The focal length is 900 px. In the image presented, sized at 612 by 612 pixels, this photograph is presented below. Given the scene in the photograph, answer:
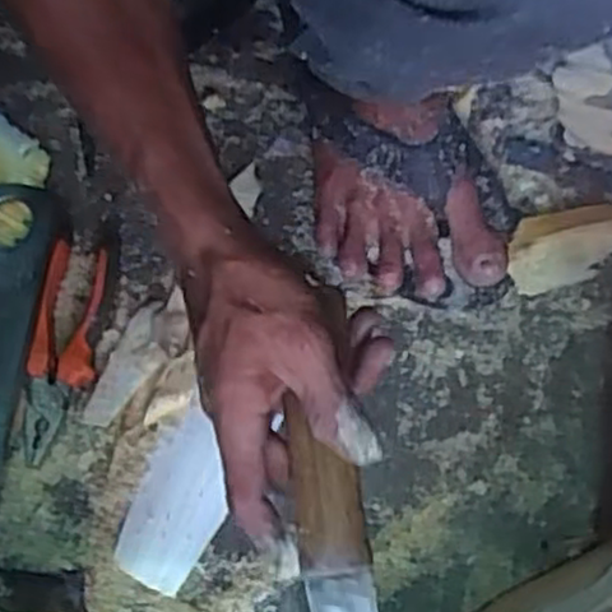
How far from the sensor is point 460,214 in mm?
602

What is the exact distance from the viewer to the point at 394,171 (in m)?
0.600

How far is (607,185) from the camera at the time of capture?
0.651m

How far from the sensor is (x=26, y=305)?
1.932 ft

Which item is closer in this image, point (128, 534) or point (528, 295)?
point (128, 534)

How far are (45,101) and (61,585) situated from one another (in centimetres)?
34.8

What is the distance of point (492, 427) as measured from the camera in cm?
59.2

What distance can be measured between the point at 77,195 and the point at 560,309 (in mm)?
340

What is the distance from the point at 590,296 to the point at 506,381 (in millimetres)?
83

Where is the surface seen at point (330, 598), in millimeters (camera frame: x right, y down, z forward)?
(12, 135, 400)

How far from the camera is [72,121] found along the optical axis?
2.138 feet

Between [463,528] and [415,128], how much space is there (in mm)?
256

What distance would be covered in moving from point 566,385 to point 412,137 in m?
0.190

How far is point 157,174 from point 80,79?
5.7 cm

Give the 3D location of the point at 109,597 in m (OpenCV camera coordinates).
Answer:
(-0.125, 0.184, 0.543)

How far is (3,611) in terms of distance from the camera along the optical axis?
53.9 centimetres

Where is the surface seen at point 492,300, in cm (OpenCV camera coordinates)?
(12.4, -0.2, 61.1)

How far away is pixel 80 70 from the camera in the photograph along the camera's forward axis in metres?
0.428

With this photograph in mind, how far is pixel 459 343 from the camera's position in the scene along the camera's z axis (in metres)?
0.610
